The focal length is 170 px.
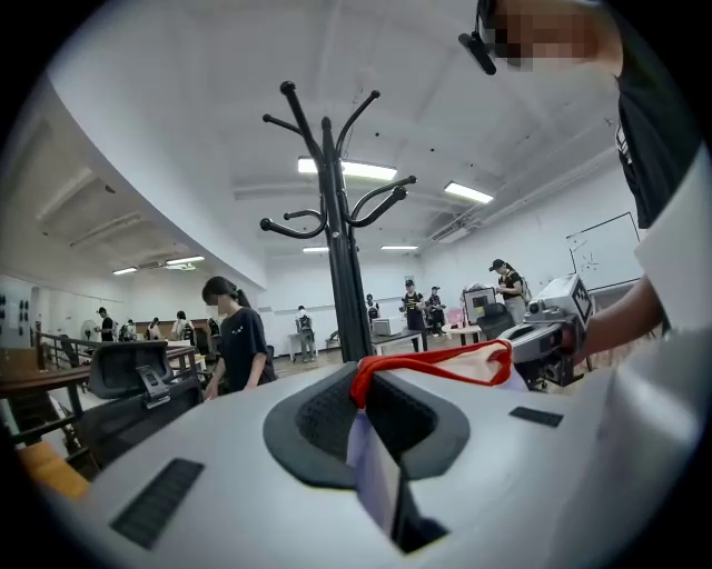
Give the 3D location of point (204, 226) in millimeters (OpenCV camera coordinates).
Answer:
(-1865, -717, 1571)

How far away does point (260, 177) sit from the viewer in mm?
2364

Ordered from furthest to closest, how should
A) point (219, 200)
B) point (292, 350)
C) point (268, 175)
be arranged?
1. point (292, 350)
2. point (268, 175)
3. point (219, 200)

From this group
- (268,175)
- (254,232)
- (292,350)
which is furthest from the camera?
(292,350)

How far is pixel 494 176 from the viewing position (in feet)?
9.02

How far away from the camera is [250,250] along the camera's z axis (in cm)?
340.8

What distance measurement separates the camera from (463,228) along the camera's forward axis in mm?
3856

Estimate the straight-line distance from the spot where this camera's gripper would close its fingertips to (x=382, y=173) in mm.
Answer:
2301

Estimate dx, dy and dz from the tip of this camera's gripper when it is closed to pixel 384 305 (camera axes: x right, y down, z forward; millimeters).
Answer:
(919, 638, 5424)

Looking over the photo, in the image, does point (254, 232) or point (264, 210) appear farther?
point (254, 232)

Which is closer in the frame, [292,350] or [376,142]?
[376,142]

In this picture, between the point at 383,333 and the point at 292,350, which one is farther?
the point at 292,350

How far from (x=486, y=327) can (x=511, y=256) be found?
2.93 metres

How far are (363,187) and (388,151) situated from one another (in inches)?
31.37

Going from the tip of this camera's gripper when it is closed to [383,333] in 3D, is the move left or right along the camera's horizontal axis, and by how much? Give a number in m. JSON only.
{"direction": "right", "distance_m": 0.404}

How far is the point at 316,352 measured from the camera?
15.173ft

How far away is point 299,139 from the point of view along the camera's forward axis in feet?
6.24

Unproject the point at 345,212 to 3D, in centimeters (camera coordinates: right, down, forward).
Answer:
(-2.0, -13.0, 29.0)

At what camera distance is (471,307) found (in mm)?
2032

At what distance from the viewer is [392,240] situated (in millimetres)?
5404

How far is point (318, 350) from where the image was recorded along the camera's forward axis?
492.4cm

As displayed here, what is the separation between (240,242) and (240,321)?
104.77 inches

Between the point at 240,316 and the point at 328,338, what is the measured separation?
14.278 feet

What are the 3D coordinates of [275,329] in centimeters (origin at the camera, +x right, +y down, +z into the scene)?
(-242.6, 134.9, 463.2)

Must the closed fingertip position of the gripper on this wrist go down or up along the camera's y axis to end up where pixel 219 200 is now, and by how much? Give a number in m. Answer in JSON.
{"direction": "up", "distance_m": 1.302}

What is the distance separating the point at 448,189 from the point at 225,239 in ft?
11.74

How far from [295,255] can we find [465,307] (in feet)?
15.41
